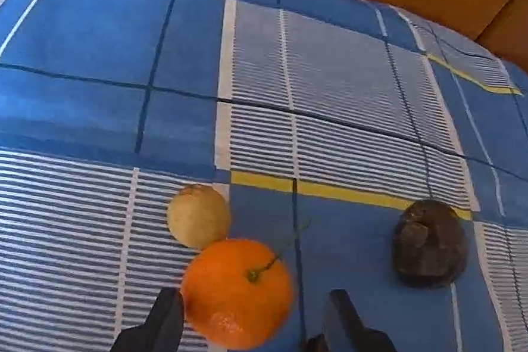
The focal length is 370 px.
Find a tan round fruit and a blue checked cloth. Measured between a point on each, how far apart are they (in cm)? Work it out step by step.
Tan round fruit: pixel (198, 215), depth ≈ 13.8 cm
Blue checked cloth: pixel (76, 36), depth ≈ 18.2 cm
Gap across the image ≈ 13.2 cm
Depth gap = 18.2 − 13.8 = 4.4 cm
Straight-line distance = √(gap across the image² + depth gap²) = √(13.2² + 4.4²) = 13.9 cm
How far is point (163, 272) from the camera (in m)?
0.144
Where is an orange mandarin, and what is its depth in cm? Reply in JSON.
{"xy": [237, 292], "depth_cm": 11.8}
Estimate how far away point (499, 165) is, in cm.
24.9
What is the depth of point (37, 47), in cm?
17.0
